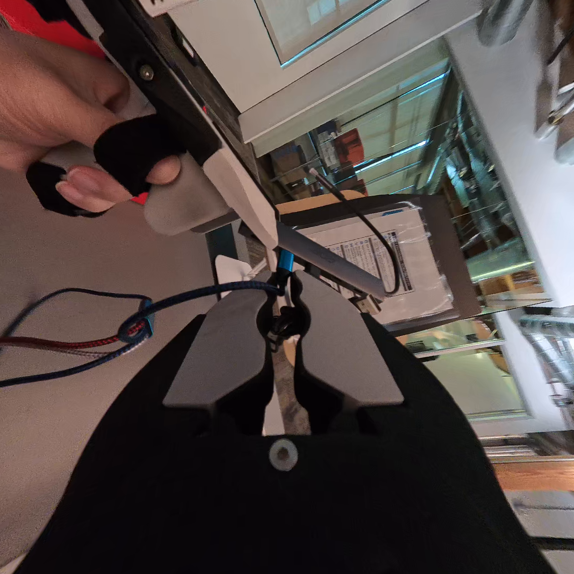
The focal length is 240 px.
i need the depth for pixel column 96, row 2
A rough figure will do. I'd say 9 centimeters.
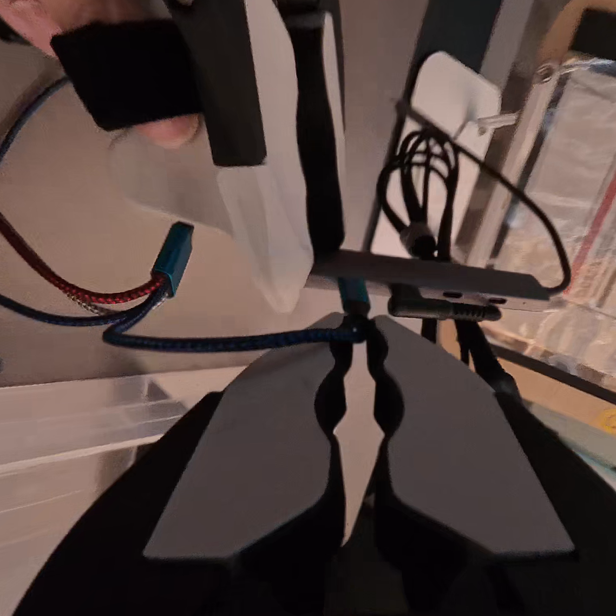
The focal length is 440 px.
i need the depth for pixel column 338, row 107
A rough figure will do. I'd say 17 centimeters.
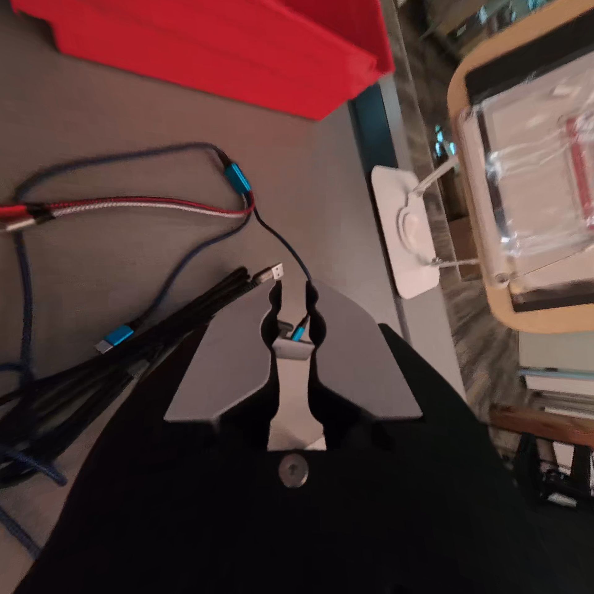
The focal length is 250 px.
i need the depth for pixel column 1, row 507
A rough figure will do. I'd say 14 centimeters.
